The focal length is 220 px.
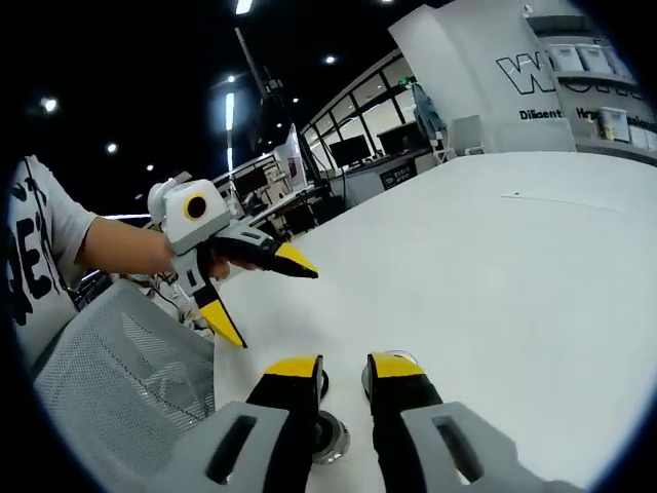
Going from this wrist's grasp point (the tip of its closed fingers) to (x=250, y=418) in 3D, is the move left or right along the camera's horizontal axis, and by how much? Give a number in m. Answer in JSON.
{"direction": "left", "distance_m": 0.031}

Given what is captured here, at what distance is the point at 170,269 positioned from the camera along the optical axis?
225 mm

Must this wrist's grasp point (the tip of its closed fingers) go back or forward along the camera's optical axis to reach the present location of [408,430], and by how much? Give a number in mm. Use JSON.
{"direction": "back", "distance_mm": 82}

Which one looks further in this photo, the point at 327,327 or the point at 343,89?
the point at 343,89

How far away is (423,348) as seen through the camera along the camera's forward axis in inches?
6.21

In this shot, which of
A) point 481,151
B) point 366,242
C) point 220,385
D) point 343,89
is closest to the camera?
point 220,385

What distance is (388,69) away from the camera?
254.2cm

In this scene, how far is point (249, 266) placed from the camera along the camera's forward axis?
0.832 ft

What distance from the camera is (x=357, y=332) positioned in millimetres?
209

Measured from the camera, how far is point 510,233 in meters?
0.231

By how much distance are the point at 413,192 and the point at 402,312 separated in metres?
0.482

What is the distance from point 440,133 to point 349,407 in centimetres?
251.8

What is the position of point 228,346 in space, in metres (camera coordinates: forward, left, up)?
(0.268, 0.160, -0.138)

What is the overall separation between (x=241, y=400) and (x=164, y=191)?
23.8 centimetres

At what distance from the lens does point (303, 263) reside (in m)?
0.209

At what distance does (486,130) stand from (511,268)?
223.1cm

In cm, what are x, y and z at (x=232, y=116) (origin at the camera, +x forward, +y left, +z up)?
(252.7, 158.2, 203.9)

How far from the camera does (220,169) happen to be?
444.6 cm

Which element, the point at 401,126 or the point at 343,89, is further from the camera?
the point at 343,89

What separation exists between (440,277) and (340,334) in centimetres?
12.9

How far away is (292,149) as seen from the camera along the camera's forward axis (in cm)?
80.9

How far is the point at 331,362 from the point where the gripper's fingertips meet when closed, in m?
0.074

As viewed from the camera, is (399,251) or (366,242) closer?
(399,251)

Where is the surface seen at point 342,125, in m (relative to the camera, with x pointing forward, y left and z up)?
(4.064, -0.101, 2.676)

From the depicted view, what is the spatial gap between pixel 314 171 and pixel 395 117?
3.133 m

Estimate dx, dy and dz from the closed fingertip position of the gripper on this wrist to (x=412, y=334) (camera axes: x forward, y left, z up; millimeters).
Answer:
(52, -63, -12)

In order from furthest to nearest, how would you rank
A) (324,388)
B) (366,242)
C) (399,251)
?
1. (366,242)
2. (399,251)
3. (324,388)
